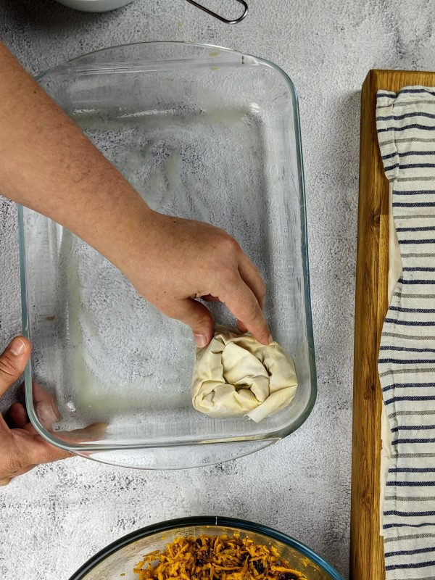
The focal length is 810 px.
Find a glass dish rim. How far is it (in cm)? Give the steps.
Location: (305, 272)
Opposite edges: (143, 446), (238, 52)
Apparent span = sqrt((238 - 143)^2 + (446 - 52)^2) = 405 px
Actual span: about 34.0 cm
Distance from the camera = focal length * actual span / apparent span = 810 * 34.0 / 405 = 68.0 cm
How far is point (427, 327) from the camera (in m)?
0.707
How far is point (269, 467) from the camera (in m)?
0.759
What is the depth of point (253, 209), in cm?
72.9
